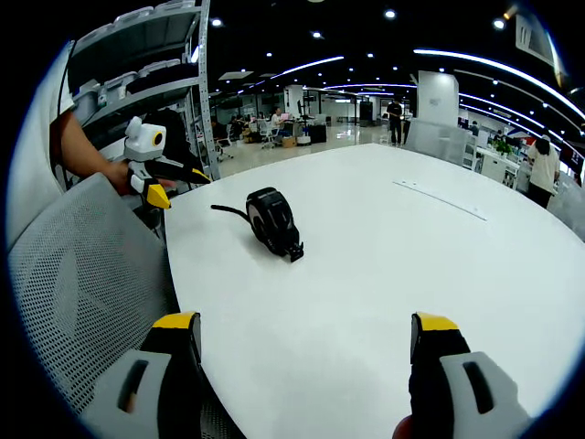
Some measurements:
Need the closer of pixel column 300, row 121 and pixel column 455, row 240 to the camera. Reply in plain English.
Pixel column 455, row 240 is closer to the camera.
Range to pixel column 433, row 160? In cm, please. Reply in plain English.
Estimated at 78.6 centimeters.
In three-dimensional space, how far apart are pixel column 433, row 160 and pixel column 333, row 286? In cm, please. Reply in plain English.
roughly 94.0 centimeters
